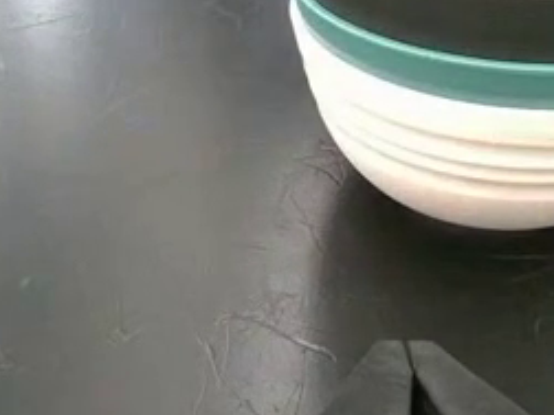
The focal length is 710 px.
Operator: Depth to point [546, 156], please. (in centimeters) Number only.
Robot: 19.0
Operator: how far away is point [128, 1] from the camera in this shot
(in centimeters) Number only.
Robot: 44.1
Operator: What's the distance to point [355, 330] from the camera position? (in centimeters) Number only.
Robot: 22.8
